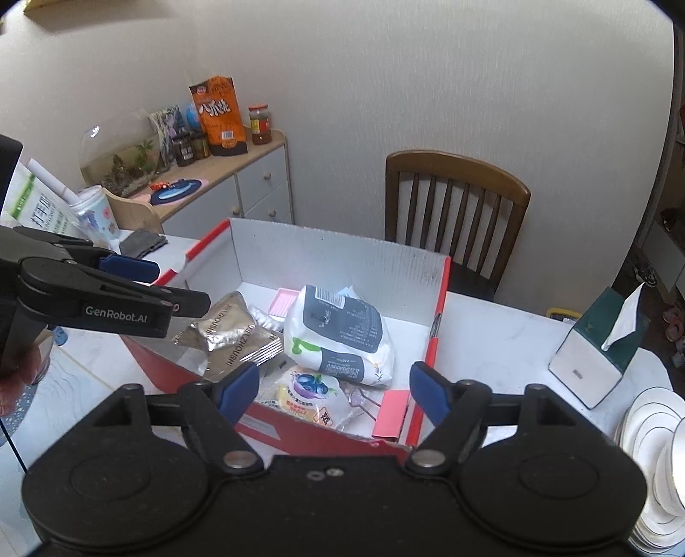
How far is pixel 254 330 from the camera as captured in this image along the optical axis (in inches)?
11.94

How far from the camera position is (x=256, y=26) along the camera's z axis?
75.1 centimetres

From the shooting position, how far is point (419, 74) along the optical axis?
28.99 inches

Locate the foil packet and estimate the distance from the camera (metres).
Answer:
(233,339), 0.291 metres

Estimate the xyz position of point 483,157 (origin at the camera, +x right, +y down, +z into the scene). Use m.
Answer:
(0.445, -0.410, 0.831)

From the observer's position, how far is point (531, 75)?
60.6 centimetres

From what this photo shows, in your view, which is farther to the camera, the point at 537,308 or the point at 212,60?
the point at 537,308

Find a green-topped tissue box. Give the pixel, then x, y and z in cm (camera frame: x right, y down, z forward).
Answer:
(600, 351), at (27.9, 6.3, 24.8)

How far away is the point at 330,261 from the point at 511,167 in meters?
0.775

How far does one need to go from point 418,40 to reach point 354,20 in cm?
19.6

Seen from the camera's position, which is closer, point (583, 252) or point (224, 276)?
point (224, 276)

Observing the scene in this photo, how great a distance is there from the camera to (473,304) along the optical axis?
0.413 m

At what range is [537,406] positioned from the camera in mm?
74

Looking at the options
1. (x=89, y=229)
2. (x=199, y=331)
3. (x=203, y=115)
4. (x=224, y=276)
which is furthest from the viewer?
(x=203, y=115)

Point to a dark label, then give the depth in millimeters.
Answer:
(343, 334), 312 millimeters

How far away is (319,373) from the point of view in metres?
0.287

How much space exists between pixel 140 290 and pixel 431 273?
0.911 feet

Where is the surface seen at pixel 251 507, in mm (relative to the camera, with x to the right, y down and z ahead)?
(-14, 36, 43)

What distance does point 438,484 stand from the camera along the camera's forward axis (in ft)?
0.162

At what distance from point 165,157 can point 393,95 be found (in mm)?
714
